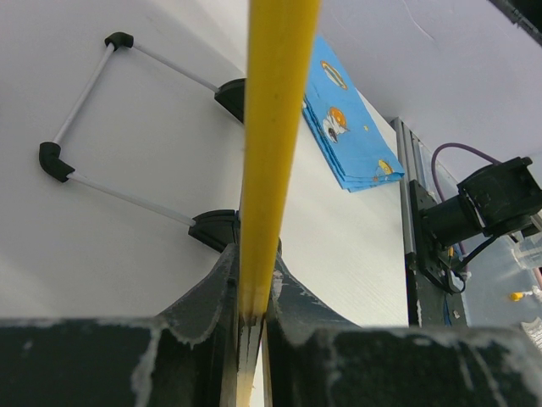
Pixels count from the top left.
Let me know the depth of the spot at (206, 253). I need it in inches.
10.2
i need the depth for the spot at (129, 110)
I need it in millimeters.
273
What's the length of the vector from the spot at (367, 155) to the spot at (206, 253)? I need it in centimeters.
34.4
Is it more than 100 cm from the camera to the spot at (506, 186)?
No.
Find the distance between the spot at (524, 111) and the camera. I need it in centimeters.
73.3
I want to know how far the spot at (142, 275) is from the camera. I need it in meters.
0.218
